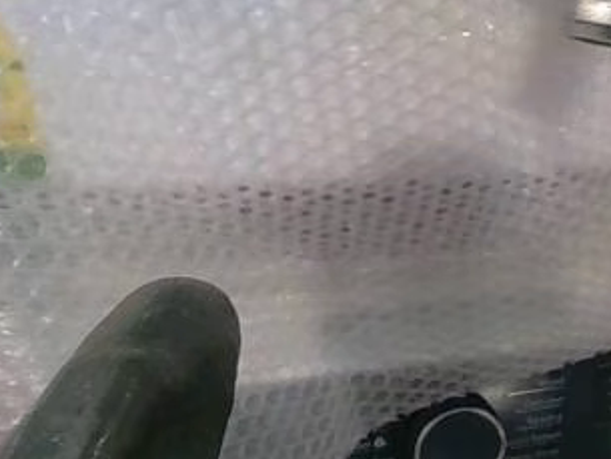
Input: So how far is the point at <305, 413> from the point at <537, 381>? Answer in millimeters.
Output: 127 millimeters.
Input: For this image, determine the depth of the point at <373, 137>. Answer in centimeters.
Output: 25.9 centimeters.
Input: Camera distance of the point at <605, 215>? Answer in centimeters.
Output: 29.1 centimeters.
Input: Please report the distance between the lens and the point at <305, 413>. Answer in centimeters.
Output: 34.6 centimeters.
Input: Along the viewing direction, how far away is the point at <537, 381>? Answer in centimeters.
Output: 39.4 centimeters.
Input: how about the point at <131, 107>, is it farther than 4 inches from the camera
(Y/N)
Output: Y.
